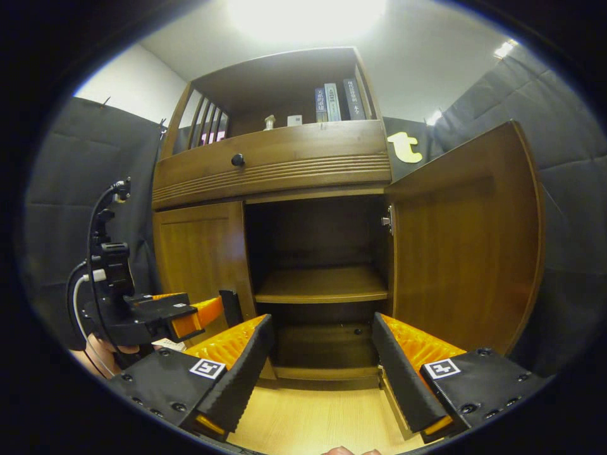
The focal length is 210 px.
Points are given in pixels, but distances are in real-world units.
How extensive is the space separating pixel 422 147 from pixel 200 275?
3.992 feet

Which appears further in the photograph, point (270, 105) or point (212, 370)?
point (270, 105)

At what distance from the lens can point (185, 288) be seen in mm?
397

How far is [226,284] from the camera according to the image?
0.406m

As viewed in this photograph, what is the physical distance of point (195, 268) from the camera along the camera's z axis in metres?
0.401

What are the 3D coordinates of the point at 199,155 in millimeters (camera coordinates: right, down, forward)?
(-242, -187, 395)

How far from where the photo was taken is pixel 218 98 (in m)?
0.575

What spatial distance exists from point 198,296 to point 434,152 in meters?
1.293

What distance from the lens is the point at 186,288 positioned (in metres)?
0.398

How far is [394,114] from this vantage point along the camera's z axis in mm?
949

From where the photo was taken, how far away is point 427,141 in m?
0.920

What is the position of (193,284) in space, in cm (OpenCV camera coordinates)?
(-25.6, 14.5, 40.0)

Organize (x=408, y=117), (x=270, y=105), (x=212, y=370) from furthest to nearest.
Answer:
(x=408, y=117), (x=270, y=105), (x=212, y=370)

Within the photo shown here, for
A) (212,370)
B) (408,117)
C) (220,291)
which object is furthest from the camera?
(408,117)

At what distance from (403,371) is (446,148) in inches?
50.86

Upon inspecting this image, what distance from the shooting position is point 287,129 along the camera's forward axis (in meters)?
0.373

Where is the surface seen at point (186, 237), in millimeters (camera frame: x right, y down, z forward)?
(-263, 24, 399)

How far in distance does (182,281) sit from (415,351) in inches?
18.63

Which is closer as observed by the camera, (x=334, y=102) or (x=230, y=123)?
(x=334, y=102)

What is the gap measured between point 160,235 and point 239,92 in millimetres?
616

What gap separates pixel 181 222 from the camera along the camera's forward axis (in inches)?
15.66

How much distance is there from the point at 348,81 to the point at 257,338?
582mm

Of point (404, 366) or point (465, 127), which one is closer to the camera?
point (404, 366)
